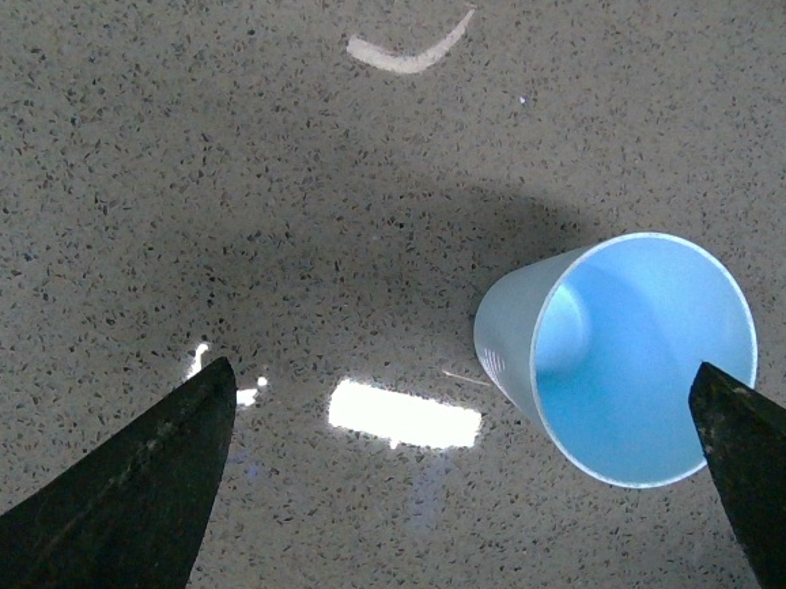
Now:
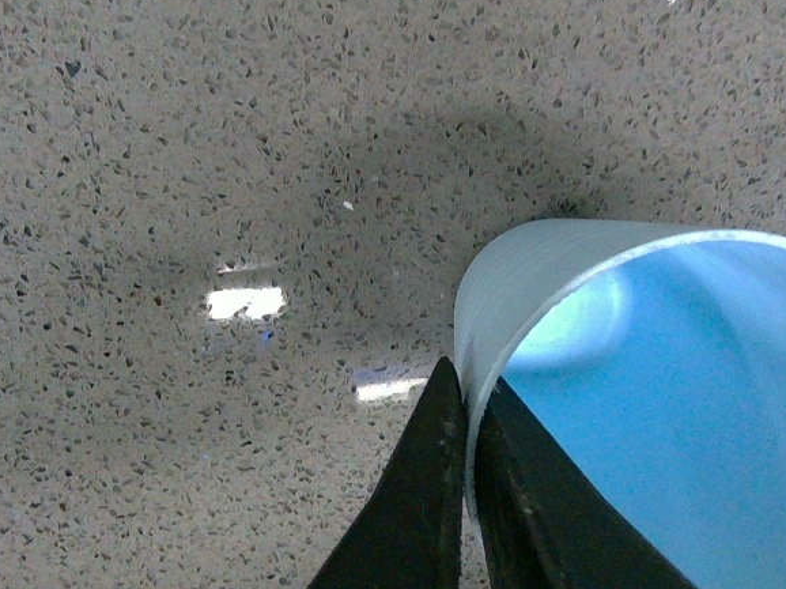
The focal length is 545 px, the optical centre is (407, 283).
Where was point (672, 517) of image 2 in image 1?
out of view
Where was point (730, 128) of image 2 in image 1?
out of view
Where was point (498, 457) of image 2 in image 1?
on the gripper
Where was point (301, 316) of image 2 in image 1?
hidden
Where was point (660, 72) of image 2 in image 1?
out of view
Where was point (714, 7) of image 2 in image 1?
out of view
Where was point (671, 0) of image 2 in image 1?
out of view
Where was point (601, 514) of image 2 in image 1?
on the gripper
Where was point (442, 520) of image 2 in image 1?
on the gripper
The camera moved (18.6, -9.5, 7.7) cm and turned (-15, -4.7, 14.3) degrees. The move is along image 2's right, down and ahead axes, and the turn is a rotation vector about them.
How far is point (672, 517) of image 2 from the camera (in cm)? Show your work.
In image 1: out of view, so can't triangulate
Depth ≈ 12.0 cm
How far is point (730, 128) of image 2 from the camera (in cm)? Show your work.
In image 1: out of view, so can't triangulate
Depth ≈ 17.0 cm
